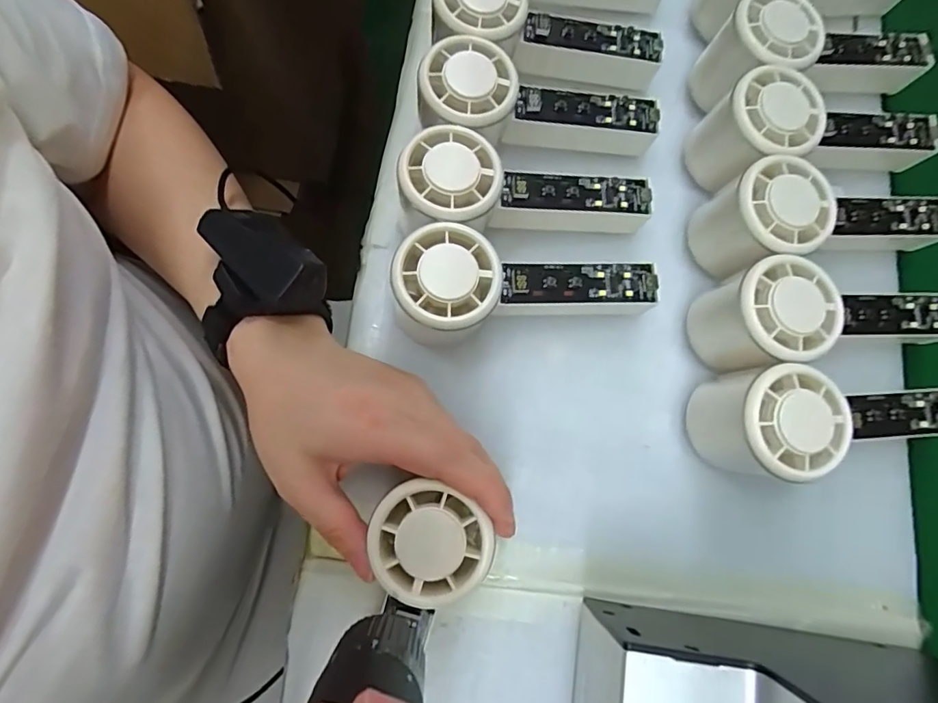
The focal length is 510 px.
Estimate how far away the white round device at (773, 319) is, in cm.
28.7
